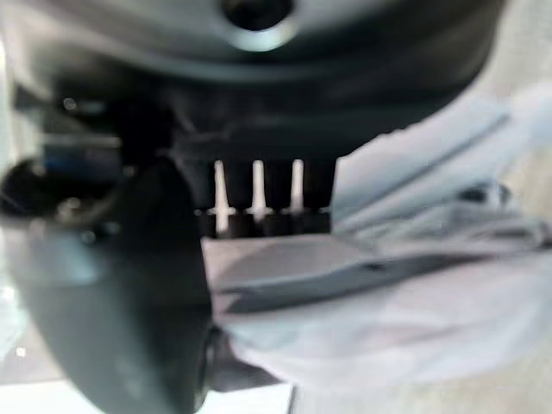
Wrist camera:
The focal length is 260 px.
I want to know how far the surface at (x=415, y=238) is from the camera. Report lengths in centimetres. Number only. 13.1
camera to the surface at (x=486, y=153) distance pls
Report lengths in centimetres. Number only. 17.1
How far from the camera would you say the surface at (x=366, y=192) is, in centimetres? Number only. 15.7
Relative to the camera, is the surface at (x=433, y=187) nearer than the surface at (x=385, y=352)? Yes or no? no
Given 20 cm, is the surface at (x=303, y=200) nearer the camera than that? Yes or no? yes
